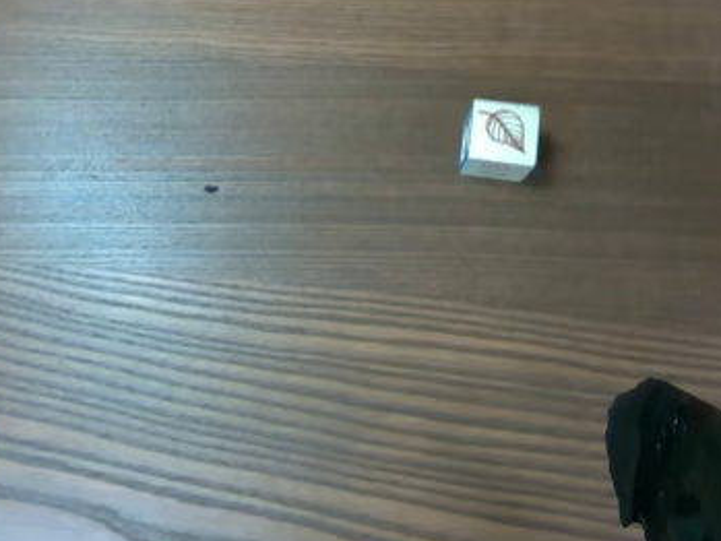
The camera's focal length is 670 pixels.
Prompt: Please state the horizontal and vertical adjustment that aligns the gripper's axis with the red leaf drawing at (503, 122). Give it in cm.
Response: Move the gripper 9.1cm to the right and 3.9cm down.

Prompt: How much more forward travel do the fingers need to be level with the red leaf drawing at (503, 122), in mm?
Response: 215mm ahead.

